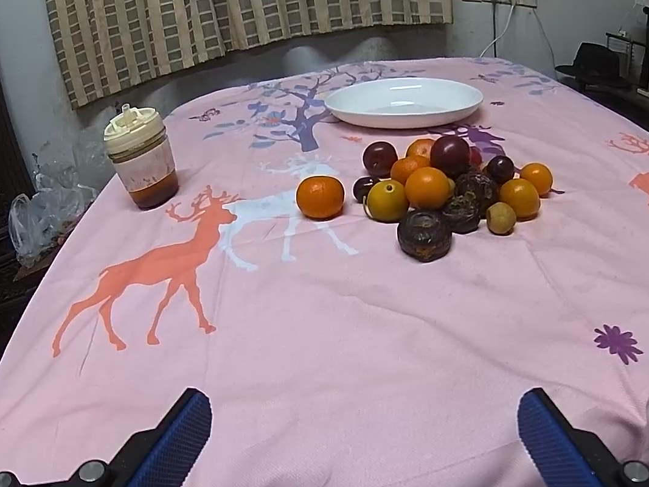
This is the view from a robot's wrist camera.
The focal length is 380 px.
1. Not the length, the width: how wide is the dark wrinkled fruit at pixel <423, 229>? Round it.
4 centimeters wide.
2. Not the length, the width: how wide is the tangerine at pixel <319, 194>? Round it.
4 centimeters wide.
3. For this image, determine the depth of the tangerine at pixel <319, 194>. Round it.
I'd estimate 33 centimeters.
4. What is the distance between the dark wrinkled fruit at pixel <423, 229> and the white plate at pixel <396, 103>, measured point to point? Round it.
Roughly 42 centimeters in a straight line.
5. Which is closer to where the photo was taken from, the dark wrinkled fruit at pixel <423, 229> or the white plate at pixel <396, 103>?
The dark wrinkled fruit sits closer.
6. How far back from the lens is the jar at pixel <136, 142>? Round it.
Somewhere near 36 centimeters.
